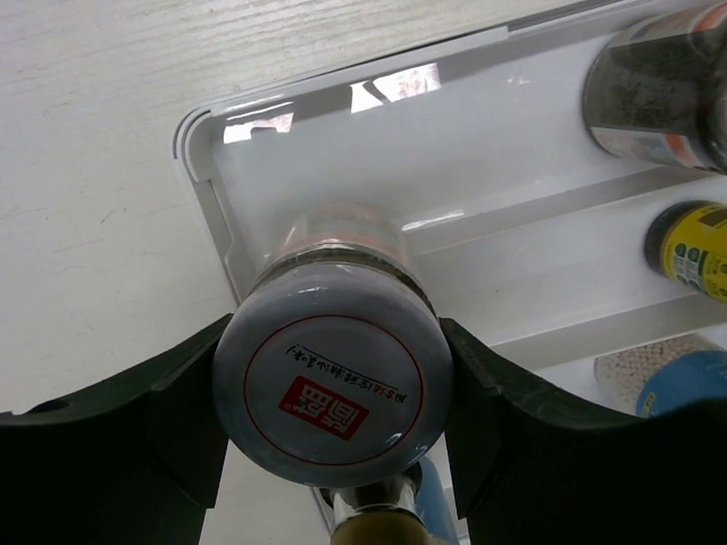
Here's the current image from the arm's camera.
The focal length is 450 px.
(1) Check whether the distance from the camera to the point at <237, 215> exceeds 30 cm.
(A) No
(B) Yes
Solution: A
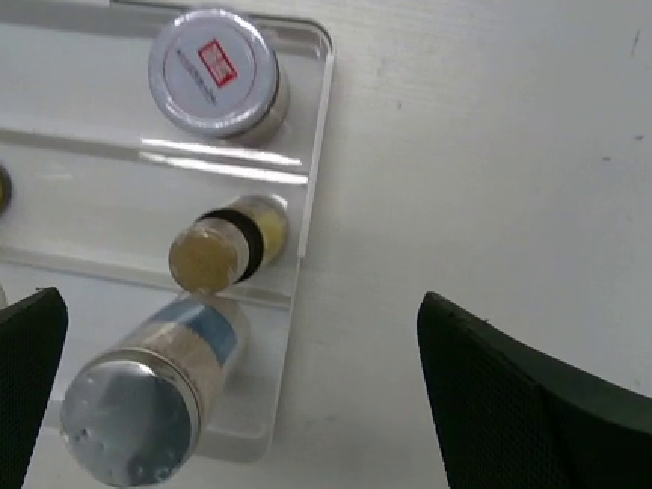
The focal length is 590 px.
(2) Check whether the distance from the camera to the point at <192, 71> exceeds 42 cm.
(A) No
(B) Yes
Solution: A
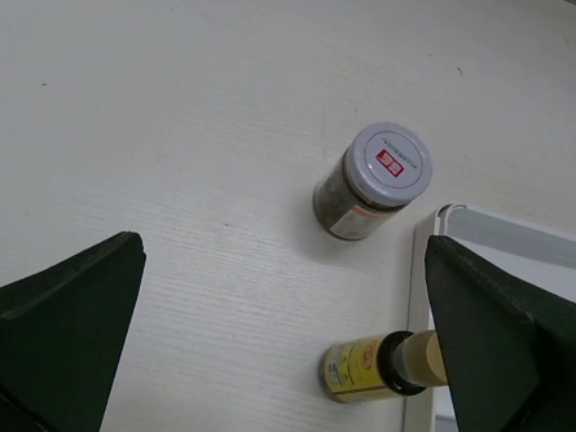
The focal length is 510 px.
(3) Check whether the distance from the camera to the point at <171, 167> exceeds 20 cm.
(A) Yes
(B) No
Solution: A
